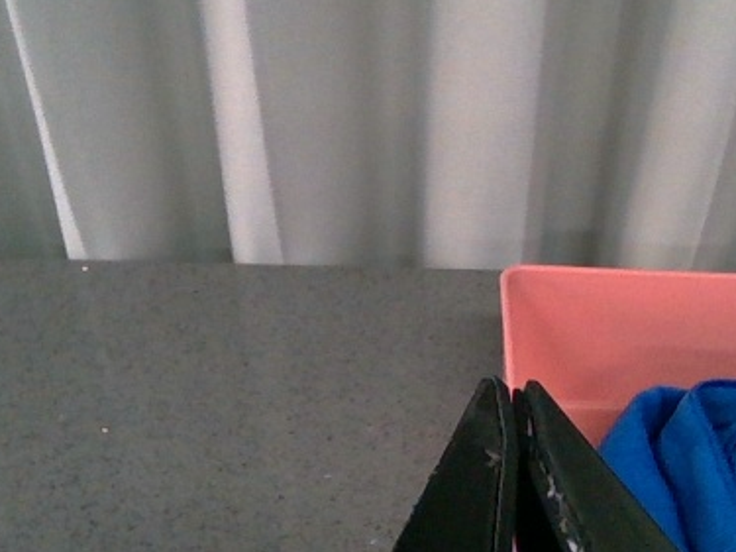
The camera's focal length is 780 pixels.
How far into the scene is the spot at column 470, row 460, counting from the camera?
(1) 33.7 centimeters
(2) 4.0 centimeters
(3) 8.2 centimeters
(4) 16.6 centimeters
3
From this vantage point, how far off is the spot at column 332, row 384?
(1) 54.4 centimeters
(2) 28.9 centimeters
1
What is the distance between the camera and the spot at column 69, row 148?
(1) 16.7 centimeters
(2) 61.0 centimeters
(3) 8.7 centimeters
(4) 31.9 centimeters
2
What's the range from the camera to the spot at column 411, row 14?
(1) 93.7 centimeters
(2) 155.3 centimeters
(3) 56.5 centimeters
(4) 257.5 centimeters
3
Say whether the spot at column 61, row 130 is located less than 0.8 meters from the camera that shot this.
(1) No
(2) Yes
2
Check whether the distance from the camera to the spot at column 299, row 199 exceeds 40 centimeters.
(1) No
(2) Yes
2
